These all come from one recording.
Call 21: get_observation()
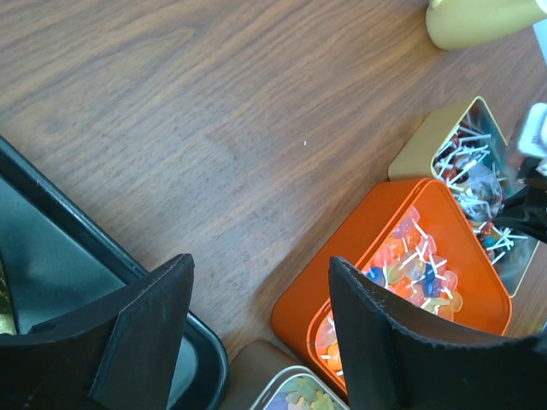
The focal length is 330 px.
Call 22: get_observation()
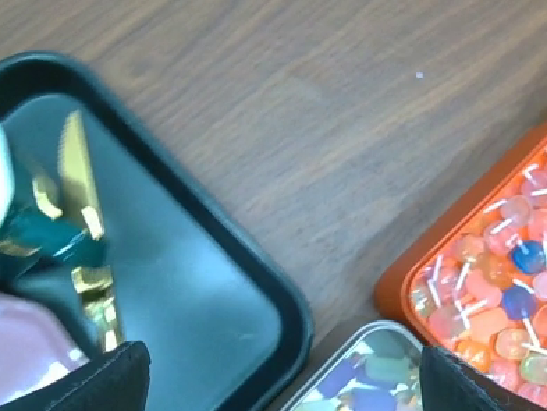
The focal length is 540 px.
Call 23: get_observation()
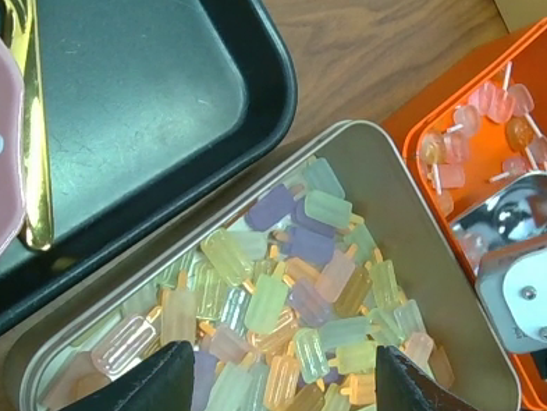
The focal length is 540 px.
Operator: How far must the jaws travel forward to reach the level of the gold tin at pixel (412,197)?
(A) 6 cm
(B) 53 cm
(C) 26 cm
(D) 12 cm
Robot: (D)
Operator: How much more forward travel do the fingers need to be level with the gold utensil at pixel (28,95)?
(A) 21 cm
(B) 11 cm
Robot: (B)
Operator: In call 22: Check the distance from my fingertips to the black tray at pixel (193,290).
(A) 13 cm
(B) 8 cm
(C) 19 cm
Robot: (C)
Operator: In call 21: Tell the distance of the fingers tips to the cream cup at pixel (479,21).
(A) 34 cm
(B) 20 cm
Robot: (A)
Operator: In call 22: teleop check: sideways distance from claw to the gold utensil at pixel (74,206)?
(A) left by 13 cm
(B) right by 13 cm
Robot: (A)
